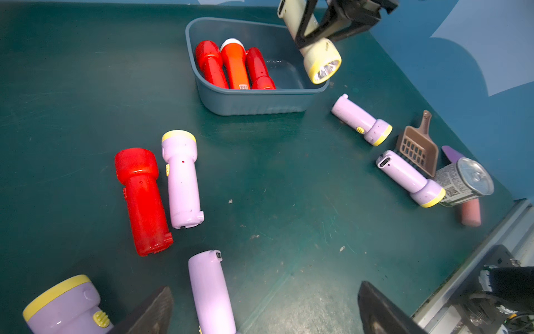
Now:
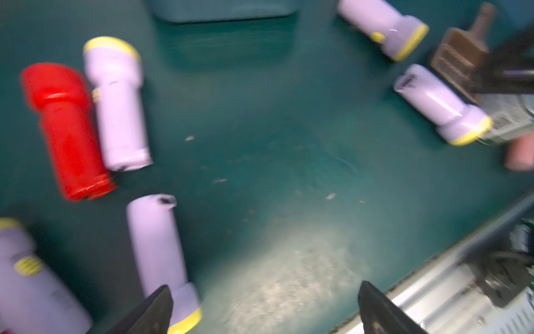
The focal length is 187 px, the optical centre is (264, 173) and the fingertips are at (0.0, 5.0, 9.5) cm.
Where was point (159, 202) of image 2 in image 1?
[214, 257]
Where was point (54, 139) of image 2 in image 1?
[135, 206]
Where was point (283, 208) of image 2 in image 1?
[306, 260]
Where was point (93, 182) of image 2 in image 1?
[161, 240]
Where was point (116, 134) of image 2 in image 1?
[183, 201]
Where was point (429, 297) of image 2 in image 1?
out of view
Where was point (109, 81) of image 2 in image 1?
[179, 161]
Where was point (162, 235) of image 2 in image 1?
[217, 287]
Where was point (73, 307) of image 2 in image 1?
out of view
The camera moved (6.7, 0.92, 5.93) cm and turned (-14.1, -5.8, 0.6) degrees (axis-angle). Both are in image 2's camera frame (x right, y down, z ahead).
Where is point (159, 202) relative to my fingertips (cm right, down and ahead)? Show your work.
Match in image 1: (214, 257)
Lens distortion: small
Corrected for the turn = (214, 257) rotated by (14.1, 5.8, -0.6) degrees = (237, 206)
Parallax in x = 237 - 159 = 78 px
Pixels from centre = 237 - 264 = -27 px
Depth = (focal length × move right - pixels from centre × move ahead) / parallax = (187 × 6.7 - (-27) × 5.93) / 78 = (1252.9 - (-160.11)) / 78 = 1413.01 / 78 = 18.1 cm
Right of the camera ≈ -10.2 cm
Down from the camera ≈ 2.6 cm
Offset = (right, down, depth) - fingertips = (-10.2, 2.6, 18.1) - (0.0, 5.0, 9.5) = (-10.2, -2.4, 8.6) cm
Would the fingertips close on that exact spot? no
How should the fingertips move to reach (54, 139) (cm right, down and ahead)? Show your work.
Match in image 1: (135, 206)
Lens distortion: small
Corrected for the turn = (135, 206) rotated by (14.1, 5.8, -0.6) degrees = (163, 160)
Parallax in x = 163 - 54 = 109 px
Pixels from centre = 163 - 264 = -101 px
Depth = (focal length × move right - pixels from centre × move ahead) / parallax = (187 × 6.7 - (-101) × 5.93) / 109 = (1252.9 - (-598.93)) / 109 = 1851.83 / 109 = 17.0 cm
Right of the camera = (x - centre x) × depth / focal length = (54 - 264) × 17.0 / 187 = -19.1 cm
Down from the camera = (y - centre y) × depth / focal length = (139 - 173) × 17.0 / 187 = -3.1 cm
Offset = (right, down, depth) - fingertips = (-19.1, -3.1, 17.0) - (0.0, 5.0, 9.5) = (-19.1, -8.1, 7.5) cm
Would the fingertips close on that exact spot? no
